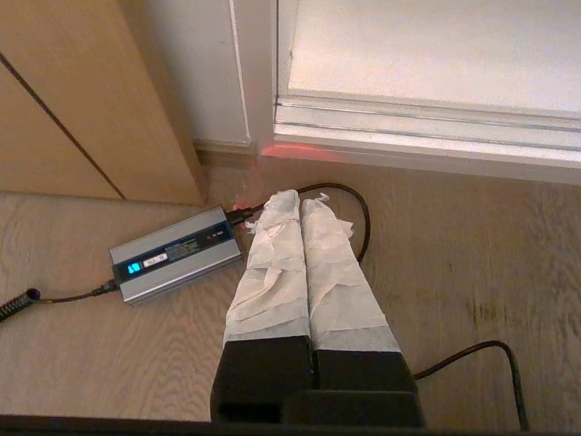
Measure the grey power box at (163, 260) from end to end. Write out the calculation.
Physical size ≈ 22.2 cm
Edge pixels: (115, 279), (232, 233)
Size in pixels = sqrt((232 - 115)^2 + (279 - 233)^2) = 126 px
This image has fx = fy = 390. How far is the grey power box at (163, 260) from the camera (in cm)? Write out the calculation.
Distance = focal length * physical size / size in pixels = 390 * 22.2 / 126 = 68.7 cm
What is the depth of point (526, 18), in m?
0.828
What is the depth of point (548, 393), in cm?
65.3
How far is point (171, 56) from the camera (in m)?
0.565
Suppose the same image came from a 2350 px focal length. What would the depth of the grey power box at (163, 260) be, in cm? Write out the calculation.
Distance = focal length * physical size / size in pixels = 2350 * 22.2 / 126 = 414.0 cm
